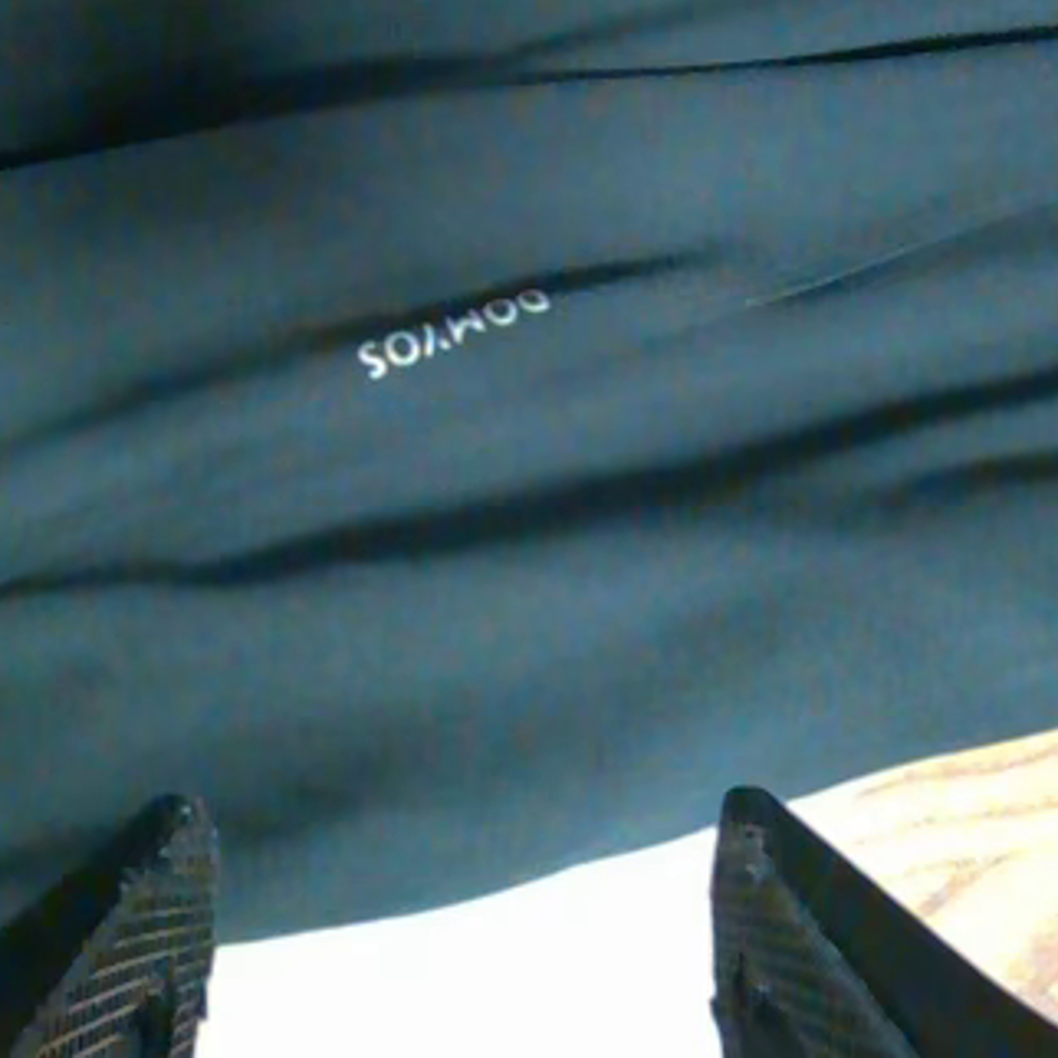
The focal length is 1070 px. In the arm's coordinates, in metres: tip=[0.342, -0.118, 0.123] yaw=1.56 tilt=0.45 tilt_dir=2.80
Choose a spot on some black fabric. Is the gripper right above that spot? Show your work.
Black fabric: pixel (924, 435)
Spot straight below the gripper: (334, 611)
Offset right in the picture ≈ 0.131 m
Offset up in the picture ≈ 0.038 m
Picture right, in the arm's axes = (cos(yaw), sin(yaw)) = (cos(1.56), sin(1.56)) = (0.011, 1.000)
Picture up, in the arm's axes = (-sin(yaw), cos(yaw)) = (-1.000, 0.011)
Move = offset right * picture right + offset up * picture up = 0.131 * (0.011, 1.000) + 0.038 * (-1.000, 0.011) = (-0.037, 0.131) m
New position = tip + move = (0.342, -0.118) + (-0.037, 0.131) = (0.305, 0.013) m
Distance to move = sqrt((-0.037)^2 + 0.131^2) = 0.136 m
Lined up (within 0.02 m)? 0.136 >= 0.02, so no
